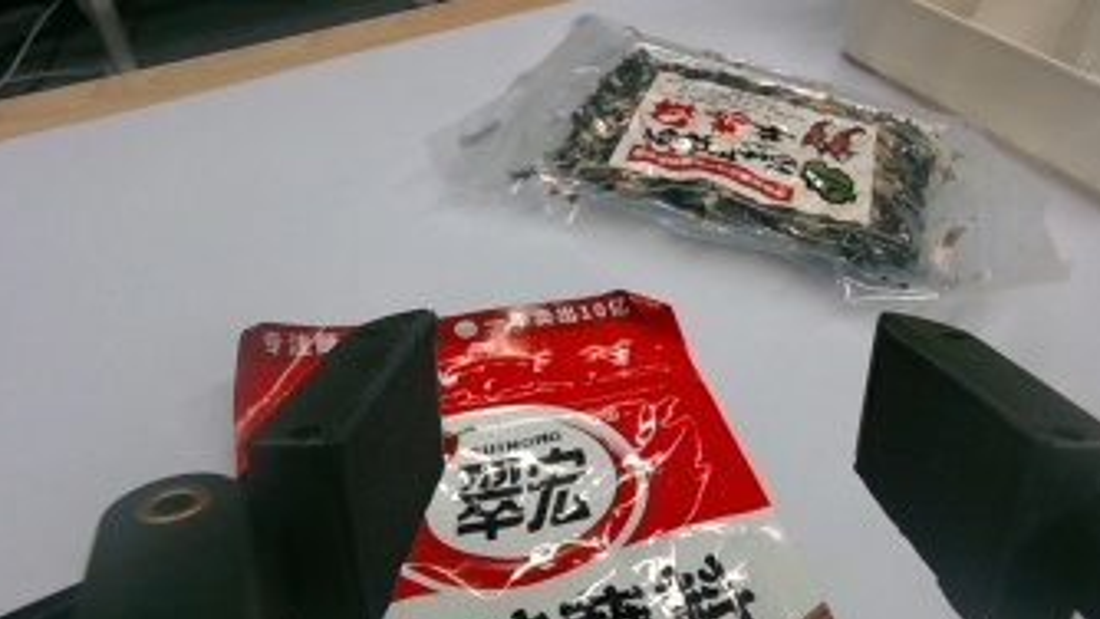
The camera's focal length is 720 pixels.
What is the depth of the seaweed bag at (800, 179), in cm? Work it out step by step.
True span ≈ 26.8 cm
Endpoints: (506, 95), (1050, 252)
Span in the image = √((1050 - 506)² + (252 - 95)²) = 566 px
Distance from the camera = focal length × true span / span in the image = 720 × 26.8 / 566 = 34.1 cm
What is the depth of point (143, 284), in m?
0.268
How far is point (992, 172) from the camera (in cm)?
34.6
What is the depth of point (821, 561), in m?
0.223
